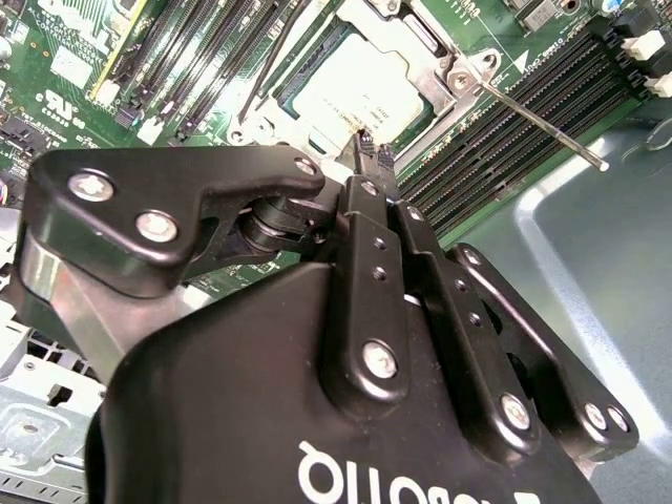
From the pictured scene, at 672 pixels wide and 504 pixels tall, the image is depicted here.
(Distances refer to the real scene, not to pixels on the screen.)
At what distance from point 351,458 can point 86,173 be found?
0.066 meters

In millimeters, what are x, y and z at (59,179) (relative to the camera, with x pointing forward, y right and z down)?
(70, -47, -12)

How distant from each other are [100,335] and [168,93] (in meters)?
0.130

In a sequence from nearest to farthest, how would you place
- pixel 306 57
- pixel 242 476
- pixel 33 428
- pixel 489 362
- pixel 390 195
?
pixel 242 476, pixel 489 362, pixel 390 195, pixel 306 57, pixel 33 428

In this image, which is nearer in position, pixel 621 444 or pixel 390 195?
pixel 621 444

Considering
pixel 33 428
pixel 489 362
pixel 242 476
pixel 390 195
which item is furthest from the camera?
pixel 33 428

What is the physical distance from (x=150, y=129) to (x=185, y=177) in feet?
0.303

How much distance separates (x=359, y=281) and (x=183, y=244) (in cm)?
3.5

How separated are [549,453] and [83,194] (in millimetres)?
97

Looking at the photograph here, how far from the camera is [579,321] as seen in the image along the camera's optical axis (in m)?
0.150

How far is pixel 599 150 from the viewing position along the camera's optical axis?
186 millimetres

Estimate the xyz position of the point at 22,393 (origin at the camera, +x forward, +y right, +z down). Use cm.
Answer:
(16.9, -12.8, 5.9)

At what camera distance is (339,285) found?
8.6cm

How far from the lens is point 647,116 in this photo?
17.2 cm

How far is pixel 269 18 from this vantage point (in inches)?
6.05

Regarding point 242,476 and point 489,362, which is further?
point 489,362

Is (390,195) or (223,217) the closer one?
(223,217)

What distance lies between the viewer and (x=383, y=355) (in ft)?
0.233

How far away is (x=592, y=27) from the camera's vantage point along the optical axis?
15.1 centimetres

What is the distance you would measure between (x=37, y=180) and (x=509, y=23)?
163 millimetres

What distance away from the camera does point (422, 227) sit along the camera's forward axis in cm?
12.5

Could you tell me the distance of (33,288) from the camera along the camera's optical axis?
0.077 metres

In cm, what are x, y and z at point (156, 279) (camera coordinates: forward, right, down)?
(7.2, -3.1, 0.5)
